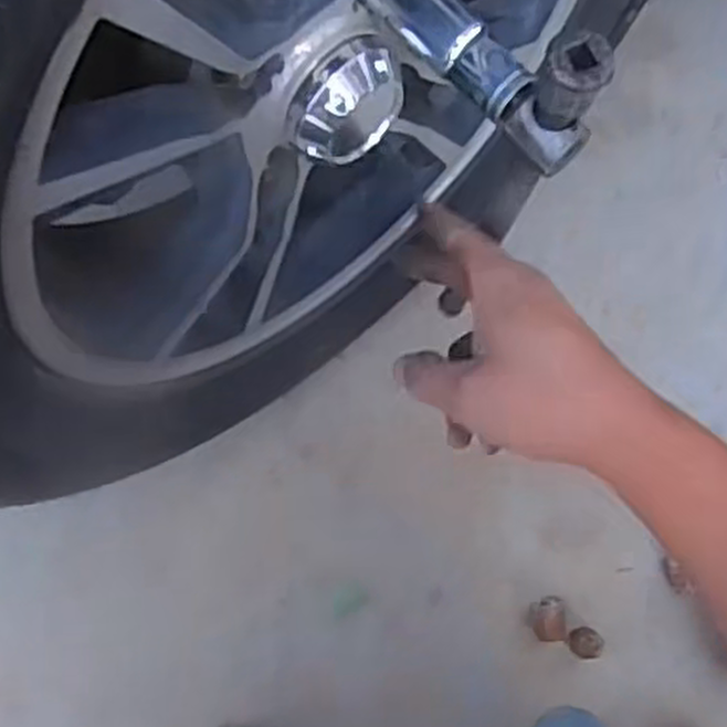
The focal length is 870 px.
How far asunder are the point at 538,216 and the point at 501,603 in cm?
28.3

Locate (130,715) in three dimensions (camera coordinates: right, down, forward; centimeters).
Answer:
(-16.3, 24.7, 60.1)

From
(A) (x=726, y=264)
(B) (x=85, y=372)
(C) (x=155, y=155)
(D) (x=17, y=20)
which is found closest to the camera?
(D) (x=17, y=20)

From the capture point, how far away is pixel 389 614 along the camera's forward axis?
60.3 centimetres

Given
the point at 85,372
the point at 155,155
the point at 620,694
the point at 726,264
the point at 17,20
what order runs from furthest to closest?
the point at 726,264 > the point at 620,694 > the point at 85,372 > the point at 155,155 > the point at 17,20

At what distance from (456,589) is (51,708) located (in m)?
0.29

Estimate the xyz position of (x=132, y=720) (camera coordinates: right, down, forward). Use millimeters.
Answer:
(-162, 251, 600)

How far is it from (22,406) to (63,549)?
1.017 feet

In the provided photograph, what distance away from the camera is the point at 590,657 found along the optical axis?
561 mm

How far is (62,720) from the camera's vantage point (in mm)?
597

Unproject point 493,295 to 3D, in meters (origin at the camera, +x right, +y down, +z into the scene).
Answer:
(0.055, -0.028, 0.369)

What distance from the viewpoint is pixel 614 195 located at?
0.66m

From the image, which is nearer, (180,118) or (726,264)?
(180,118)

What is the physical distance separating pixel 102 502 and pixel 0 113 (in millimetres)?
447

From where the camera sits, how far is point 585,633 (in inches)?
22.42

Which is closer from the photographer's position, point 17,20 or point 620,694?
point 17,20

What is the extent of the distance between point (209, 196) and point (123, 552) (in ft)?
1.07

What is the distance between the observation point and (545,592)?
0.60m

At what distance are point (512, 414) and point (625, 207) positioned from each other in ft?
1.17

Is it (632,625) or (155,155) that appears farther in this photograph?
(632,625)

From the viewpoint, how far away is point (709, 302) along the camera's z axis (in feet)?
2.09

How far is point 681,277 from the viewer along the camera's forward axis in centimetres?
64.4

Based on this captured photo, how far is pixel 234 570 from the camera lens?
24.51 inches
